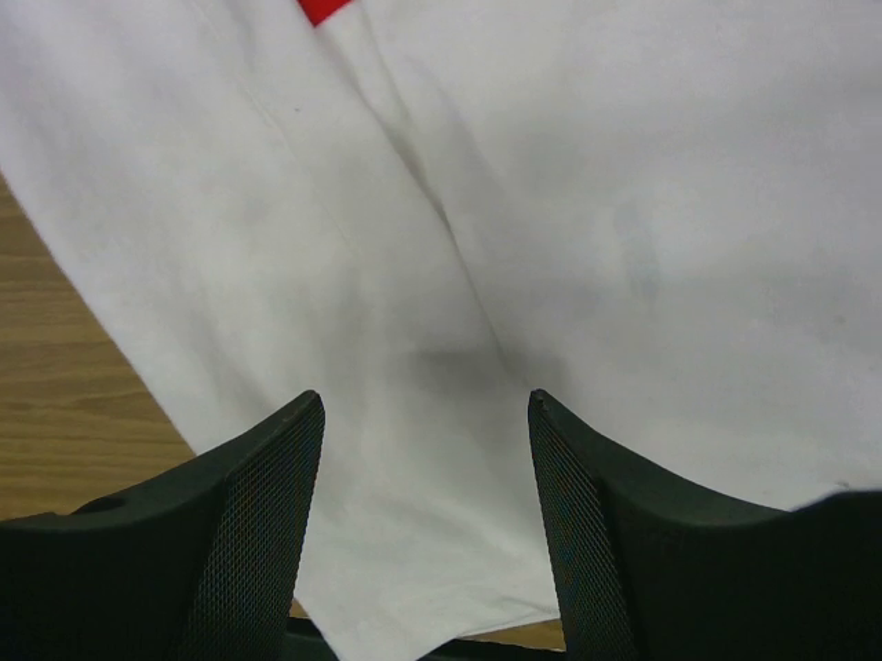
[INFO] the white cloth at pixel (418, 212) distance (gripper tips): 6.0 centimeters
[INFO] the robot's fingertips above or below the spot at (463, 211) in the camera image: below
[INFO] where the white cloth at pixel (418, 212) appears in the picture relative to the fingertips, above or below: above
